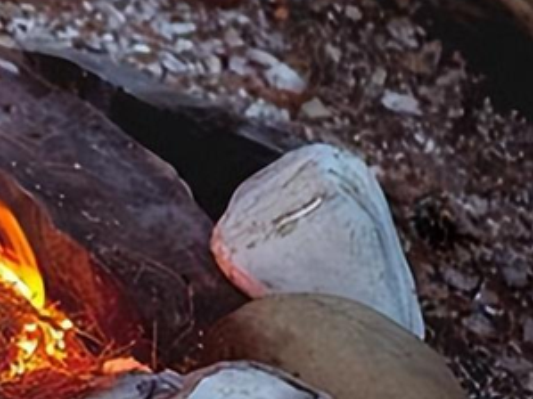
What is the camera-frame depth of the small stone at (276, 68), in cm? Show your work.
Edges: (247, 50), (301, 92)
Real size across the view ≈ 14.1 cm
Apparent size = √((301 - 247)² + (92 - 50)²) = 68 px
Focal length ≈ 1780 px
Depth = focal length × real size / apparent size = 1780 × 14.1 / 68 = 369.1 cm
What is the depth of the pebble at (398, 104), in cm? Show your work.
Edges: (380, 101), (421, 110)
Real size across the view ≈ 8.4 cm
Apparent size = √((421 - 380)² + (110 - 101)²) = 42 px
Depth = focal length × real size / apparent size = 1780 × 8.4 / 42 = 356.0 cm
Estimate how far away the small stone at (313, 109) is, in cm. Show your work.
Edges: (299, 112), (332, 113)
Real size across the view ≈ 6.6 cm
Apparent size = √((332 - 299)² + (113 - 112)²) = 33 px
Depth = focal length × real size / apparent size = 1780 × 6.6 / 33 = 356.0 cm
